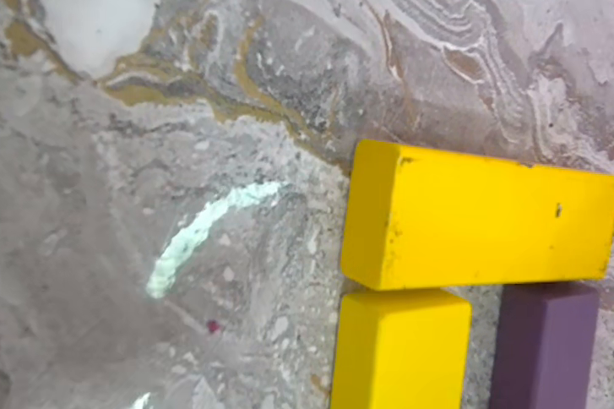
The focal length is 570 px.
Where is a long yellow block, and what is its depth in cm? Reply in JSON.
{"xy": [452, 220], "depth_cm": 13.1}
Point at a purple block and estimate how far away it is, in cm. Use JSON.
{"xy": [547, 314], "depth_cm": 15.7}
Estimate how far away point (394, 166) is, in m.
0.120
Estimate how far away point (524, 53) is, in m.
0.162
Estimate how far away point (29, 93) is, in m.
0.093
